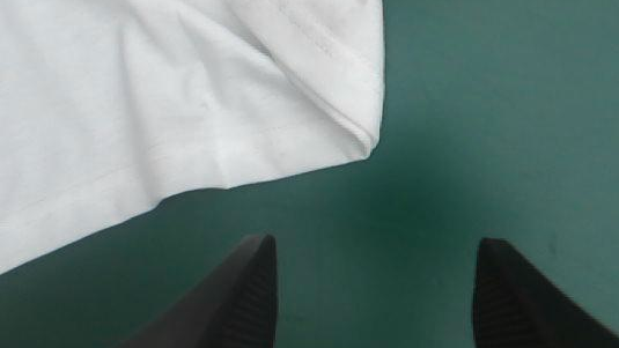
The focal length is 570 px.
### What's the left-right, up-down, front-back correction to get the jaws on the white T-shirt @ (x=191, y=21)?
A. 7.6 centimetres right, 3.1 centimetres down, 13.5 centimetres forward
B. 7.6 centimetres left, 3.1 centimetres up, 13.5 centimetres forward
C. 7.6 centimetres right, 3.1 centimetres up, 13.5 centimetres forward
D. 7.6 centimetres left, 3.1 centimetres down, 13.5 centimetres forward
B

